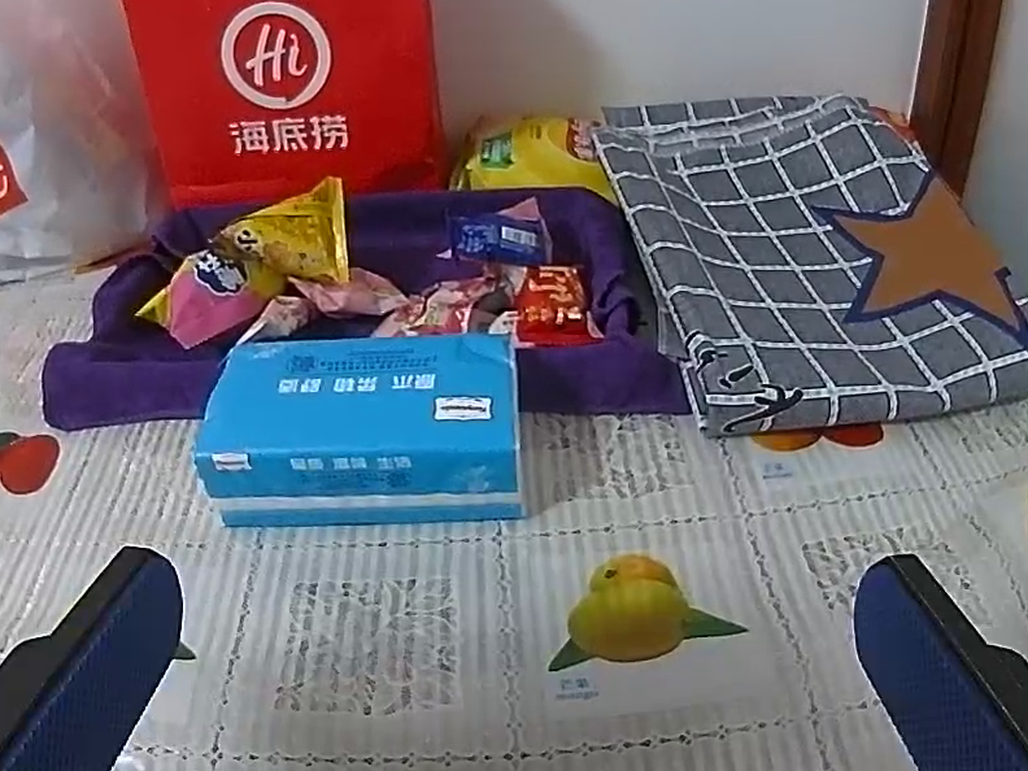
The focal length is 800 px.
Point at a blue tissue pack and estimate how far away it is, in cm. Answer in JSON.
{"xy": [384, 426], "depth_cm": 36.0}
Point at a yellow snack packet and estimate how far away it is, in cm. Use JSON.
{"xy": [297, 238], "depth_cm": 48.8}
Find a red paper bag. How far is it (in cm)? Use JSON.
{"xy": [277, 9], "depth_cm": 51.7}
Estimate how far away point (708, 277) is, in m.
0.48
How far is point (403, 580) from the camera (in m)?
0.36
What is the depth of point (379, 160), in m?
0.59
